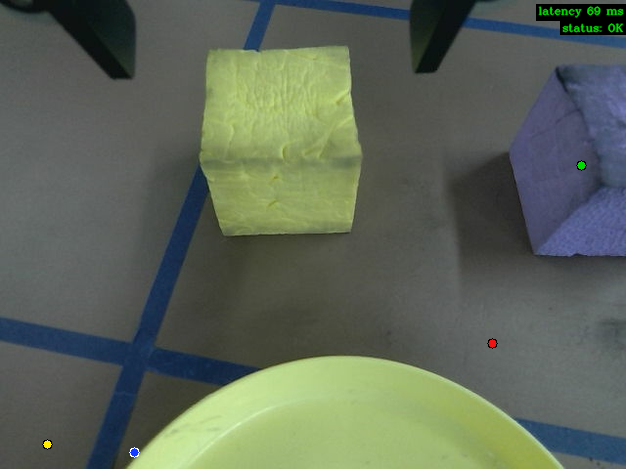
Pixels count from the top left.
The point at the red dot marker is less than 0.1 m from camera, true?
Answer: nope
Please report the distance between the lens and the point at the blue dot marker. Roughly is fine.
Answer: roughly 0.18 m
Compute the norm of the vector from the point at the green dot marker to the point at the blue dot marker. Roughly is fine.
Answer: roughly 0.21 m
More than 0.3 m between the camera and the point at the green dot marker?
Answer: nope
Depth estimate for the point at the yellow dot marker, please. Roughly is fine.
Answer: roughly 0.18 m
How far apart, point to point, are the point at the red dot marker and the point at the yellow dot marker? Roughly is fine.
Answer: roughly 0.19 m
